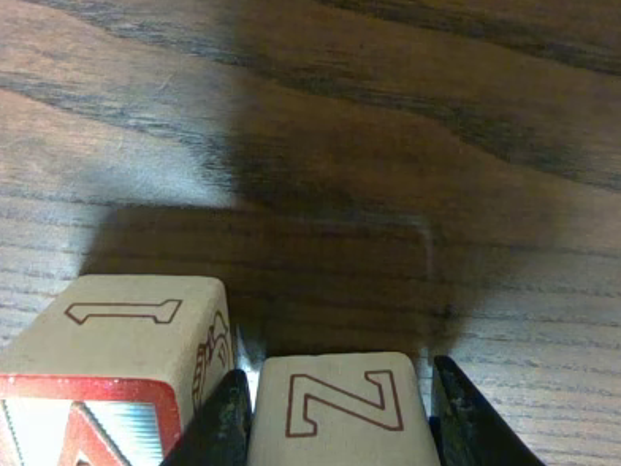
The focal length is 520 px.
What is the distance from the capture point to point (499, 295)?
95 millimetres

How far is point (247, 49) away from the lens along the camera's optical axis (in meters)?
0.08

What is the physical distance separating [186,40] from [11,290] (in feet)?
0.20

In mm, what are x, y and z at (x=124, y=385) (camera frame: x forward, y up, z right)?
(73, -22, -26)

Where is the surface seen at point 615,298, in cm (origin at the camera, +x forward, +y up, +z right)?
(9.3, -1.2, 5.7)

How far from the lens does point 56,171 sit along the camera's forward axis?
0.09m

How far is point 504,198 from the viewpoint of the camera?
0.09 metres

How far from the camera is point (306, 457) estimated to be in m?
0.08

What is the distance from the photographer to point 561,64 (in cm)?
7.9

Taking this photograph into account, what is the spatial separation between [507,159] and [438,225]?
16 mm

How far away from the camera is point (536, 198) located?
0.287 ft

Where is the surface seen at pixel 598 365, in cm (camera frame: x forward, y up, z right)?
(9.9, -2.6, 5.7)

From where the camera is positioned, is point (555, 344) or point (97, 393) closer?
point (97, 393)

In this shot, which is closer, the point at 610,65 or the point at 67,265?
the point at 610,65

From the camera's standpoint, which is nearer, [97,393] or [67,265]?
[97,393]

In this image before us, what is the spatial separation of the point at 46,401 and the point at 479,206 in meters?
0.07

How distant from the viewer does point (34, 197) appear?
0.310 ft

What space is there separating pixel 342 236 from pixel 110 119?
0.04m

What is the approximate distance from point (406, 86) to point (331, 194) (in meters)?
0.02

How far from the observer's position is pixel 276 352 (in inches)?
4.08

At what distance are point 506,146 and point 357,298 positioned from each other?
0.125 ft
